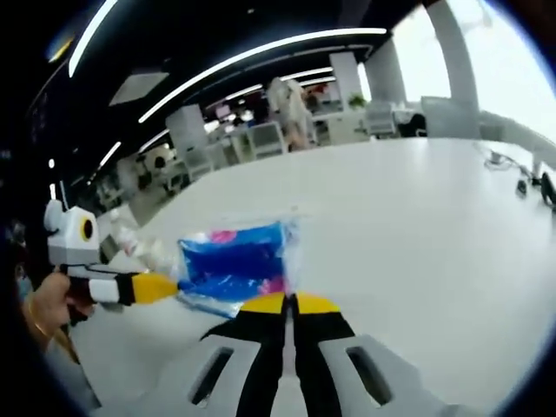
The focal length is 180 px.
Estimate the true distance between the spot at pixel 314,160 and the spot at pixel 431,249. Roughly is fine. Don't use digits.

Five hundred sixty-eight millimetres

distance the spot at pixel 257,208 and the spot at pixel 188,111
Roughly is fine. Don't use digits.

Five thousand eight hundred twenty-one millimetres

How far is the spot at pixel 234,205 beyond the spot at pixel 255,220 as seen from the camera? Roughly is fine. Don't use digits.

One hundred six millimetres

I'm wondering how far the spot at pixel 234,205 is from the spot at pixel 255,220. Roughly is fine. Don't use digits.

One hundred thirty-nine millimetres

